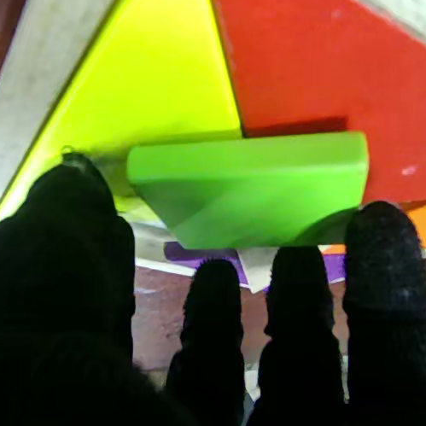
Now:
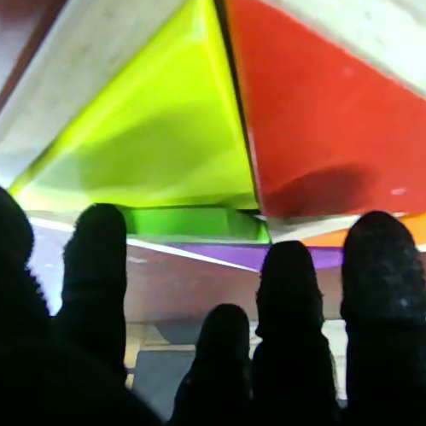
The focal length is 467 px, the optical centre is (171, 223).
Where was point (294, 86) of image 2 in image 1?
[285, 43]
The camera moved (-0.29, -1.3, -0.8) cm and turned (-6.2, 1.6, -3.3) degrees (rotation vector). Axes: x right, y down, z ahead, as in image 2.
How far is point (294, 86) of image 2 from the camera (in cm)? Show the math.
In image 1: (285, 43)
Lens distortion: small
Corrected for the turn = (285, 43) rotated by (6.2, -1.6, 3.3) degrees = (289, -9)
Shift in y = -9 − 86 = -95 px
Pixels from centre = -9 − 223 = -232 px
Depth = (focal length × move down − pixels from centre × move ahead) ÷ shift = (467 × (-1.3) − (-232) × (-0.8)) ÷ (-95) = (-607.1 − 185.6) ÷ (-95) = -792.7 ÷ (-95) = 8.3 cm
